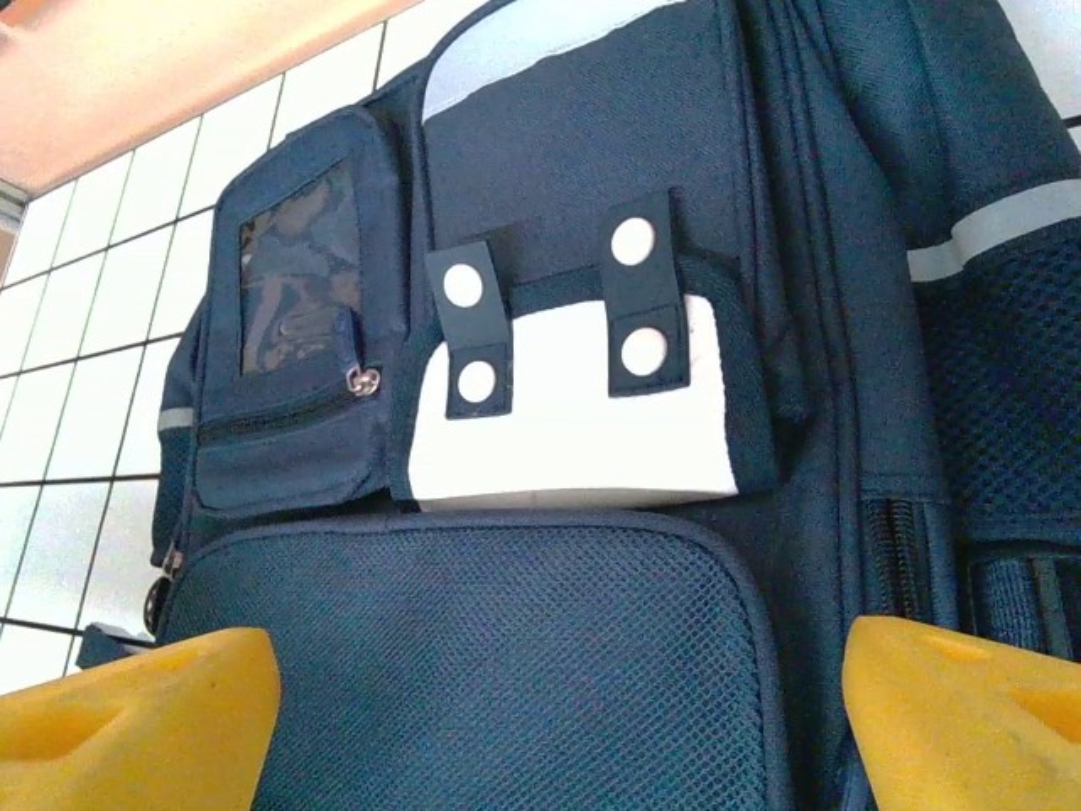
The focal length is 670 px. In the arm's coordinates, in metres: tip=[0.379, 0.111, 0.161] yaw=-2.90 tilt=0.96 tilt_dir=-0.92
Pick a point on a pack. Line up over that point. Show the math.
Pack: at (629, 353)
Spot straight below the gripper: (710, 666)
Error right in the picture ≈ -0.013 m
Error up in the picture ≈ 0.080 m
Picture right, in the arm's axes = (cos(yaw), sin(yaw)) = (cos(-2.90), sin(-2.90)) = (-0.971, -0.239)
Picture up, in the arm's axes = (-sin(yaw), cos(yaw)) = (0.239, -0.971)
Move = error right × picture right + error up × picture up = -0.013 × (-0.971, -0.239) + 0.080 × (0.239, -0.971) = (0.032, -0.075) m
Target = tip + move = (0.379, 0.111) + (0.032, -0.075) = (0.411, 0.036) m
Length of the move = √(0.032² + (-0.075)²) = 0.082 m
Lined up before moving (within 0.02 m)? 0.082 ≥ 0.02, so no
